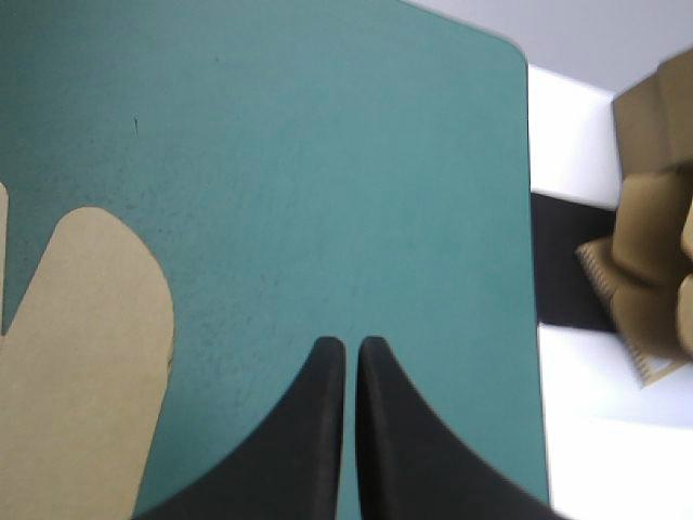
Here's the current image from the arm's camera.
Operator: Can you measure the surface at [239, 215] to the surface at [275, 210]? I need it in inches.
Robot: Around 1.1 inches
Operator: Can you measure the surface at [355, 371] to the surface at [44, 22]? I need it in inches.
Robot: Around 16.3 inches
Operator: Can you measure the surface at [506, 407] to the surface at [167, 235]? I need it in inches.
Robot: Around 11.5 inches
